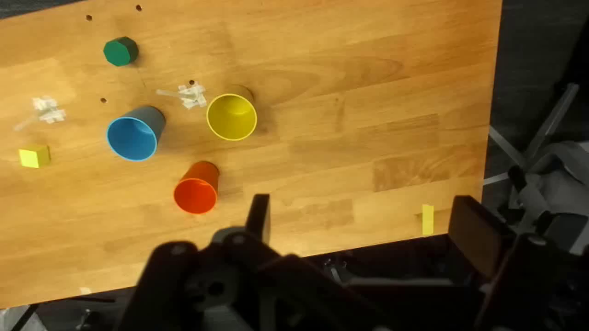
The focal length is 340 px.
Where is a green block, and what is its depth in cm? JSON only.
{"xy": [119, 53], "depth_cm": 51.4}
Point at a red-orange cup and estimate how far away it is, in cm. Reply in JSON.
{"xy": [195, 195], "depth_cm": 63.1}
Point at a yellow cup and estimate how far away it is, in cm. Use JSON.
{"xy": [232, 117], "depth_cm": 59.3}
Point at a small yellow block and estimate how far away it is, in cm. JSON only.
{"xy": [31, 157], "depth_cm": 60.7}
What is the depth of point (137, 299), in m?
0.087
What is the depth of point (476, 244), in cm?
13.8
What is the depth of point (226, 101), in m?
0.590
